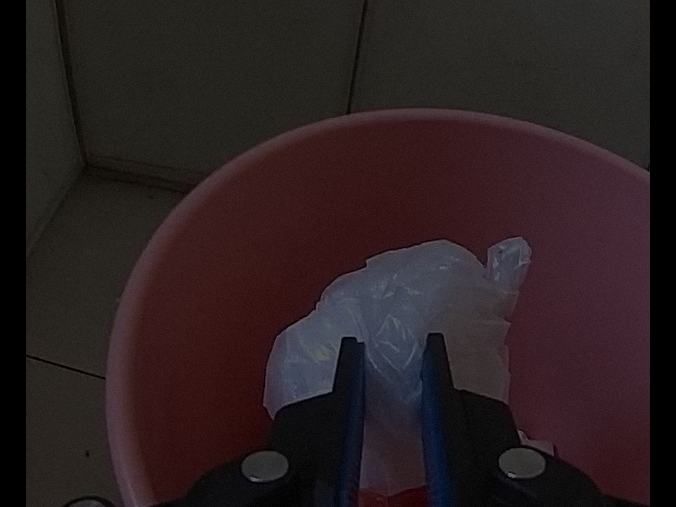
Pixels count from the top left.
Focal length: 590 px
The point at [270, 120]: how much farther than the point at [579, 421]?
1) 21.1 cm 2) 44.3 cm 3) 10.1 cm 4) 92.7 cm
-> 2
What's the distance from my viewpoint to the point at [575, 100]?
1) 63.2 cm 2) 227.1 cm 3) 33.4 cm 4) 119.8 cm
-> 1
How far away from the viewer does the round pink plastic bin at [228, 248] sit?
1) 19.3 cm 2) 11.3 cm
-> 1
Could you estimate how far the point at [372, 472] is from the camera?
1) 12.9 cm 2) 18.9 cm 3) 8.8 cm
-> 1
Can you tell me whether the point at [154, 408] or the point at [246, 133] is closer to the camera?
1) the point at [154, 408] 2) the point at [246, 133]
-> 1
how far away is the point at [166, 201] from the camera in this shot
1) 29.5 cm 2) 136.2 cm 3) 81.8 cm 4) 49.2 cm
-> 3
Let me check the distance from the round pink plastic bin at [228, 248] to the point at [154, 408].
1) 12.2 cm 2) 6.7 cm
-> 2
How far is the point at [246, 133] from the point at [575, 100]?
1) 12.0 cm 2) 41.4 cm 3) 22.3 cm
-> 2
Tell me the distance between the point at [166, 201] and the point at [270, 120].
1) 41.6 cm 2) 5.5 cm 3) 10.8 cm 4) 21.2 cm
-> 4
